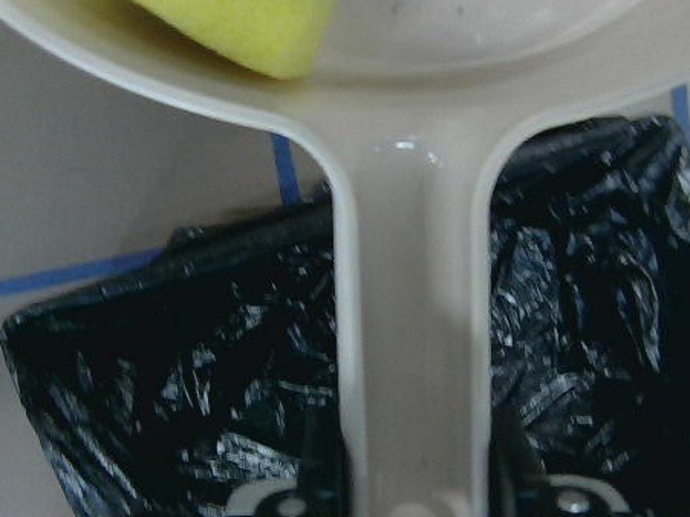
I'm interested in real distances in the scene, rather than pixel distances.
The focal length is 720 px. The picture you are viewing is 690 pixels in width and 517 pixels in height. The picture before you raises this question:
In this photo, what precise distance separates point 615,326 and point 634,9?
213mm

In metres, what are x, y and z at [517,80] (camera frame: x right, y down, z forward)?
(0.044, -0.045, 0.181)

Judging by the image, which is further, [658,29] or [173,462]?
[173,462]

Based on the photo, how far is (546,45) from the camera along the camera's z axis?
0.622 feet

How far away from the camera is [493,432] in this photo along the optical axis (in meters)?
0.142

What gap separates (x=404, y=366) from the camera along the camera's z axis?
0.143 m

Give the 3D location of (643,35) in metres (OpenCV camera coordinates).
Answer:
(0.072, -0.054, 0.173)

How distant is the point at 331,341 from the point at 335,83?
0.200 metres

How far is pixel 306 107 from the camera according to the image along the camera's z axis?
15.2 cm

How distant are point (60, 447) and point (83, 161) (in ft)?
0.490

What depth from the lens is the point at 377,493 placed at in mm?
143

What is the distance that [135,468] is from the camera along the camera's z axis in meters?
0.369

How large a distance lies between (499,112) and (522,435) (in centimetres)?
6.5

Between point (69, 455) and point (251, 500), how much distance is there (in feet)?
0.951

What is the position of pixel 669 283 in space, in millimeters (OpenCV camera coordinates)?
(164, 13, 358)

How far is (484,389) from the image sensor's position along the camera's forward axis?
0.457ft

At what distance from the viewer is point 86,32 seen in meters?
0.152

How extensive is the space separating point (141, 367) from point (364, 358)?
25.0 cm

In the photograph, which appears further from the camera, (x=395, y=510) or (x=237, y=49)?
(x=237, y=49)

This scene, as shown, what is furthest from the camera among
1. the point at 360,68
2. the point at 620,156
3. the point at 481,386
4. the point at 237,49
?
the point at 620,156

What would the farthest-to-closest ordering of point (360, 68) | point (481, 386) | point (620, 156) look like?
point (620, 156), point (360, 68), point (481, 386)

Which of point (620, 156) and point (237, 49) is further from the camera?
point (620, 156)

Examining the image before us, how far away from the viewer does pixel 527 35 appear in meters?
0.189
